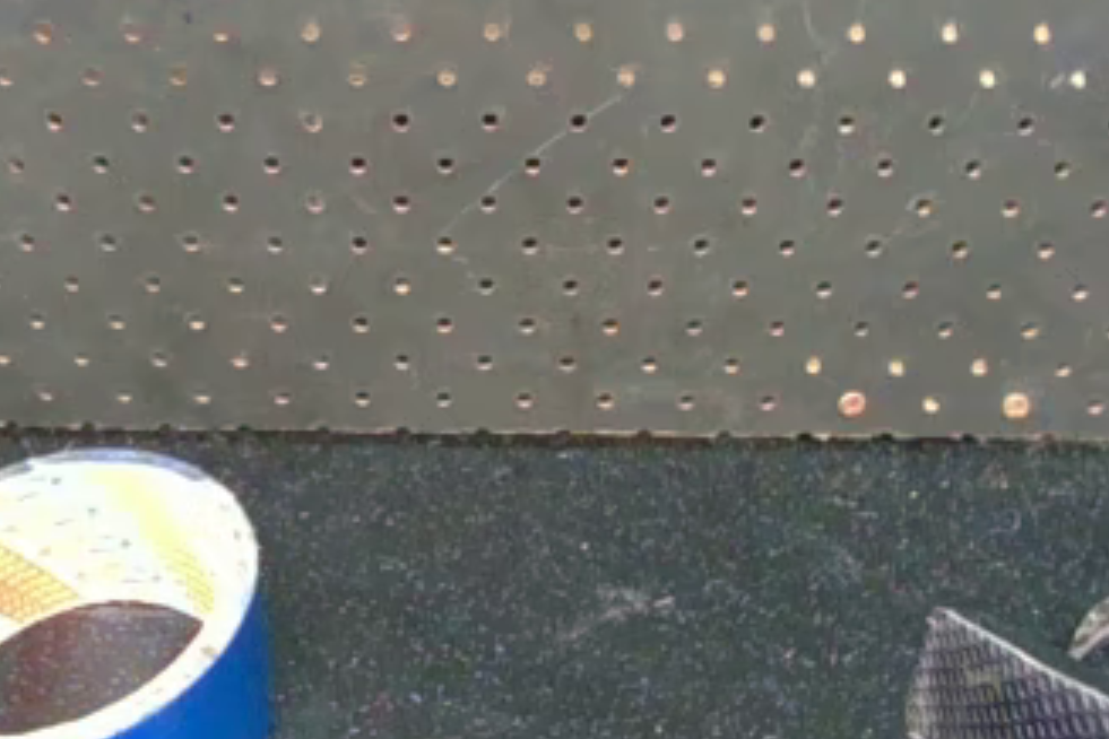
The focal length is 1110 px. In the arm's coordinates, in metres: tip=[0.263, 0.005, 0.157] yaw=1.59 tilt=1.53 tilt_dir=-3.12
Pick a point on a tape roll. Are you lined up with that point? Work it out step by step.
Tape roll: at (69, 655)
Spot straight below the gripper: below the image
Gap right in the image: about -0.090 m
Gap up in the image: about 0.128 m
Image right, in the arm's axes = (cos(yaw), sin(yaw)) = (cos(1.59), sin(1.59)) = (-0.019, 1.000)
Image up, in the arm's axes = (-sin(yaw), cos(yaw)) = (-1.000, -0.019)
Move = gap right * image right + gap up * image up = -0.090 * (-0.019, 1.000) + 0.128 * (-1.000, -0.019) = (-0.126, -0.092) m
Goal = tip + move = (0.263, 0.005) + (-0.126, -0.092) = (0.137, -0.087) m
Distance to move = sqrt((-0.126)^2 + (-0.092)^2) = 0.156 m
Lined up (within 0.02 m)? 0.156 >= 0.02, so no
